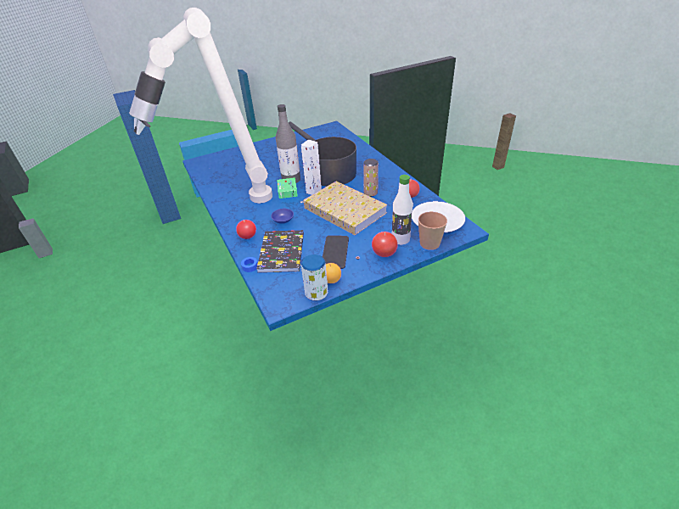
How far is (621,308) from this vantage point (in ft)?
7.680

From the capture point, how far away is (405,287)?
99.88 inches

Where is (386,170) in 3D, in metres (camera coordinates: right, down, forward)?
(0.192, -0.345, 1.745)

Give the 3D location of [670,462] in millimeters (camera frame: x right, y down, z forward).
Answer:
(1334, 839, 1720)

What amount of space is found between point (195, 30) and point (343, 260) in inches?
30.51

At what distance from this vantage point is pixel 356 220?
142.8 cm

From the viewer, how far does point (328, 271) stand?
1220 mm

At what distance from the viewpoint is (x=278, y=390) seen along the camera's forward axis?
80.57 inches

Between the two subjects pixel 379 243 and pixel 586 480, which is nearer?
pixel 379 243

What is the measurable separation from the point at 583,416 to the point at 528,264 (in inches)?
39.68

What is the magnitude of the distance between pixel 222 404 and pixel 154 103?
4.485 ft

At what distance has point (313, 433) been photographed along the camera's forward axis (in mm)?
1876

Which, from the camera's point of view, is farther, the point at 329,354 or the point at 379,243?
the point at 329,354

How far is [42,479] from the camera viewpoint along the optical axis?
1.777m

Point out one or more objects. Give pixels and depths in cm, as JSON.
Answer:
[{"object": "bowl", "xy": [282, 215], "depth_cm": 152.2}, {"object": "bottle", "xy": [287, 148], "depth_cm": 159.2}, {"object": "phone", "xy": [336, 250], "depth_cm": 135.7}]

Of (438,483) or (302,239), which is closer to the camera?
(302,239)

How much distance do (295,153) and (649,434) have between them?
1881 mm

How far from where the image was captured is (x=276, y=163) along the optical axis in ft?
6.004
